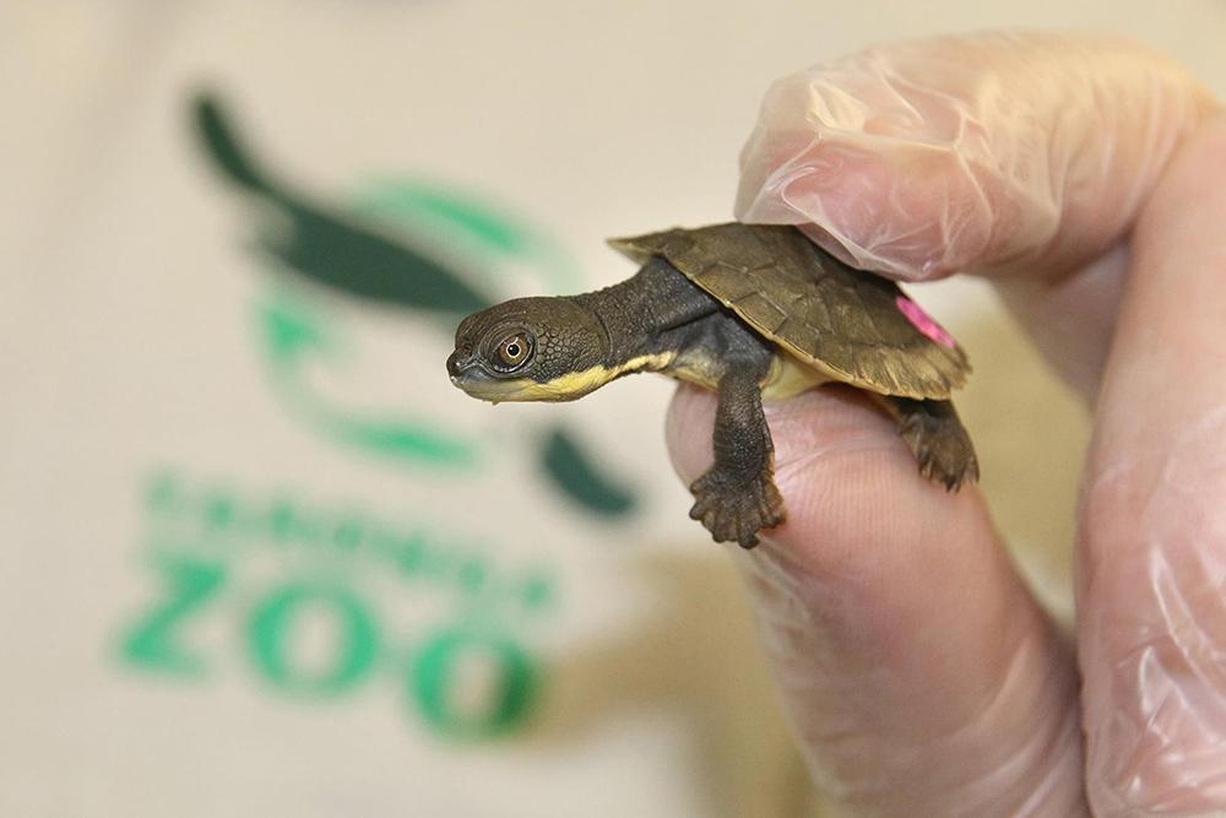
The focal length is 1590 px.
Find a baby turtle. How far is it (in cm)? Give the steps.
Location: (731, 352)
Edges: (462, 323), (963, 378)
Size in pixels = √((963 − 462)² + (378 − 323)²) = 504 px
Physical size ≈ 3.5 cm
Depth = focal length × physical size ÷ size in pixels = 1590 × 3.5 ÷ 504 = 11.0 cm
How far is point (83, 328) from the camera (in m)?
0.15
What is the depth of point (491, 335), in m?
0.10
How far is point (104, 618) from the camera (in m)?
0.15
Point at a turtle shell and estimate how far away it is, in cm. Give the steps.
Location: (813, 305)
Edges: (609, 239), (965, 379)
Size in pixels = √((965 − 609)² + (379 − 239)²) = 383 px
Physical size ≈ 2.6 cm
Depth = focal length × physical size ÷ size in pixels = 1590 × 2.6 ÷ 383 = 10.8 cm
